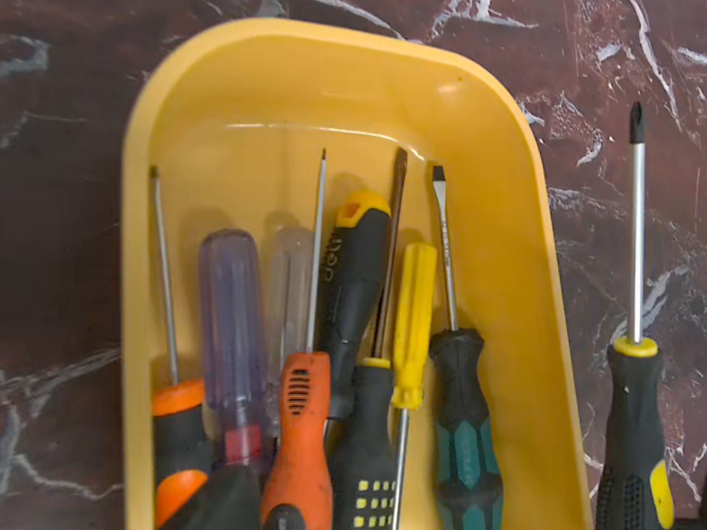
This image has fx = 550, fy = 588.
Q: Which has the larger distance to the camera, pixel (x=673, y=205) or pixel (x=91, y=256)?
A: Pixel (x=673, y=205).
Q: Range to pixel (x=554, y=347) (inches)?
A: Approx. 9.4 in.
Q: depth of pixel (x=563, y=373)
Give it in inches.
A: Approx. 9.3 in.
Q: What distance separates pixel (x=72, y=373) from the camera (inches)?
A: Approx. 8.6 in.
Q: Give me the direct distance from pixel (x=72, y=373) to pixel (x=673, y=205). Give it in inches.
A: Approx. 15.4 in.
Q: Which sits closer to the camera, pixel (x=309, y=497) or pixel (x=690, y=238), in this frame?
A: Pixel (x=309, y=497).
